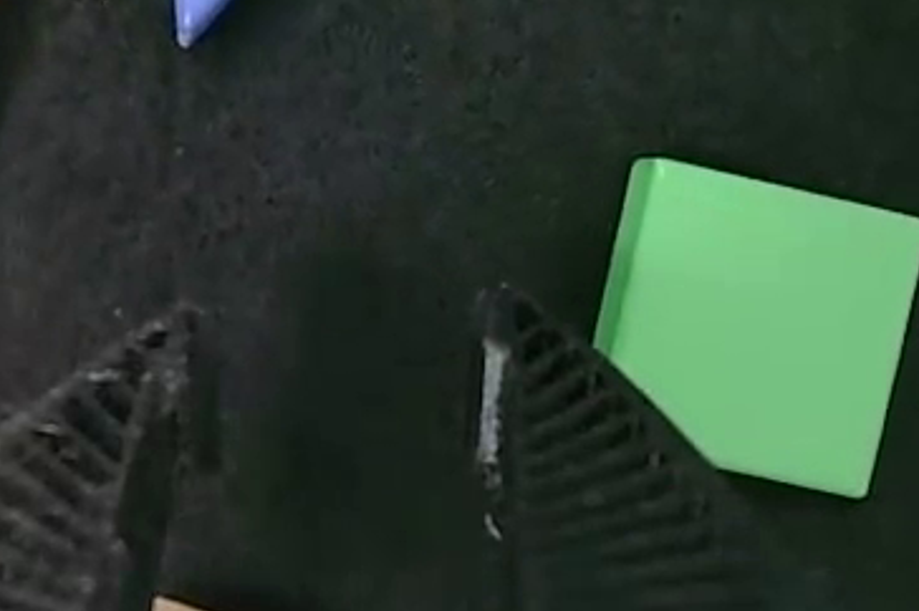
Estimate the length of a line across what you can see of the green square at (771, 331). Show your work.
Actual span ≈ 3.7 cm
Edges: (603, 292), (901, 362)
Apparent span = √((901 - 603)² + (362 - 292)²) = 306 px
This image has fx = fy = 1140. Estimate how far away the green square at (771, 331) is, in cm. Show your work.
Depth = focal length × actual span / apparent span = 1140 × 3.7 / 306 = 13.8 cm
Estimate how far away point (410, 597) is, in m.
0.145
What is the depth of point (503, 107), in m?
0.146
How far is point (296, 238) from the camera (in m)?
0.145
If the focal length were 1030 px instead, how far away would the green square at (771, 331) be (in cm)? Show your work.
Depth = focal length × actual span / apparent span = 1030 × 3.7 / 306 = 12.5 cm
